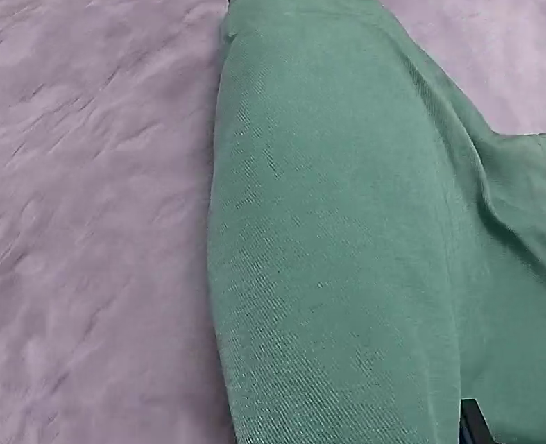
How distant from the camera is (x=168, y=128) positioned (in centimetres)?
22.7

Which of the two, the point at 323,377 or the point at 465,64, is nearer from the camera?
the point at 323,377

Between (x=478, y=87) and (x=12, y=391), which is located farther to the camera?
(x=478, y=87)

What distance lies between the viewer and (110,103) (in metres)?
0.225

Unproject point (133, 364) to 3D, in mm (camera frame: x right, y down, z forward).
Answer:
(-64, 59, 174)

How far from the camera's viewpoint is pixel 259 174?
126 mm

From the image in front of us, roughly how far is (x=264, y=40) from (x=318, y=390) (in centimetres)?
13.0

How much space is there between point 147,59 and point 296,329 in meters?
0.212

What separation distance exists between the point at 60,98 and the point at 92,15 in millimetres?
71

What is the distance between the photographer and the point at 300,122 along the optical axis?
13.3cm

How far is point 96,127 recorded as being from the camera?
21.8 cm

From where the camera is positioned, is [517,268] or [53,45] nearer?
[517,268]

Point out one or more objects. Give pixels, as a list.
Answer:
- large green garment (372, 258)

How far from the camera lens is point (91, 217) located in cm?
19.8

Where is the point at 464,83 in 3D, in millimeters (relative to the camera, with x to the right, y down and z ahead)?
(140, -112, 295)

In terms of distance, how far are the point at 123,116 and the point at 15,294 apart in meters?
0.107

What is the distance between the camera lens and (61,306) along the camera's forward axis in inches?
7.07

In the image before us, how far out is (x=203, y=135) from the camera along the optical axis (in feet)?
0.755
